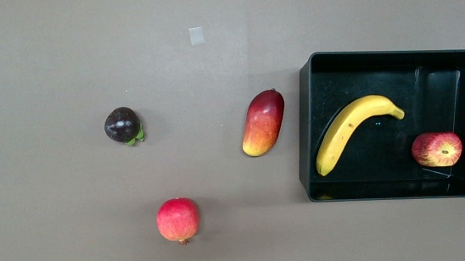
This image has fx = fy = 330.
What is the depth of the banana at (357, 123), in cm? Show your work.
True size ≈ 15.9 cm
Endpoints: (317, 154), (389, 100)
Size in the image = √((389 - 317)² + (154 - 100)²) = 90 px
Distance from the camera = focal length × true size / size in the image = 330 × 15.9 / 90 = 58.3 cm
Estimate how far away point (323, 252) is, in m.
0.661
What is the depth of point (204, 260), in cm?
65.9
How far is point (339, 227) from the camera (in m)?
0.655
